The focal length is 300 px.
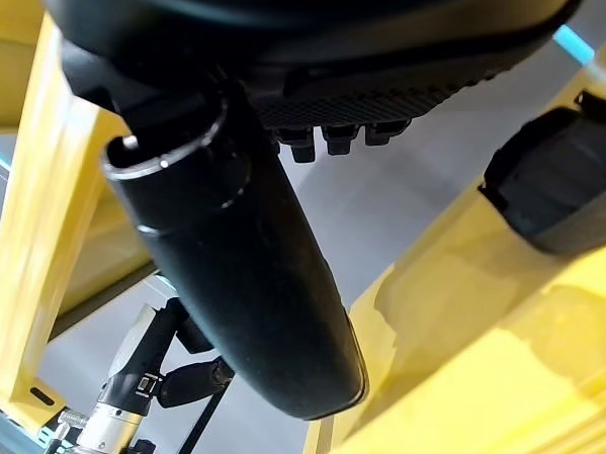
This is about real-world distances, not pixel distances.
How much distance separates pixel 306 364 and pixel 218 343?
24 mm

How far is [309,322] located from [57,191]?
0.238 m

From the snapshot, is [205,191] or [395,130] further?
[395,130]

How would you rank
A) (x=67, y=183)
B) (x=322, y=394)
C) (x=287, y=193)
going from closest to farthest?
(x=287, y=193) < (x=322, y=394) < (x=67, y=183)

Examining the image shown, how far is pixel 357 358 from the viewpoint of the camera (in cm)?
9.3

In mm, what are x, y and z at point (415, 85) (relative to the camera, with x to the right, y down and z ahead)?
(22, -28, 61)

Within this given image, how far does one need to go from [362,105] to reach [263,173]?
27mm

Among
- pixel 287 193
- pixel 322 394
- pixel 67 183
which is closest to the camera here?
pixel 287 193

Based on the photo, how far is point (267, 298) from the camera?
7.1 centimetres

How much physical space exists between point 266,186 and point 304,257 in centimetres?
2.0

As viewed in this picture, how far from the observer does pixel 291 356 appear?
79mm

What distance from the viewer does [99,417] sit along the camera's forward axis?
322 mm

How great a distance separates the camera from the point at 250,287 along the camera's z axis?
0.069m

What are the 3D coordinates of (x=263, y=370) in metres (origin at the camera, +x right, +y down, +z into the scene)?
(-0.010, 0.038, 0.079)

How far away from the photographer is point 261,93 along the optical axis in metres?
0.063

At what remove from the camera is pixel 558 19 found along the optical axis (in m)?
0.050

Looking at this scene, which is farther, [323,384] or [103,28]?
[323,384]

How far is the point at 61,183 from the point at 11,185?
45mm

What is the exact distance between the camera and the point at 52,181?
0.223m

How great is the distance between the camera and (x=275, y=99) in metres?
0.065

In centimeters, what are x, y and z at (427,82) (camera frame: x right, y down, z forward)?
(2.4, -2.8, 6.1)

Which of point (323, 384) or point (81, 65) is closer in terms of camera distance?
point (81, 65)
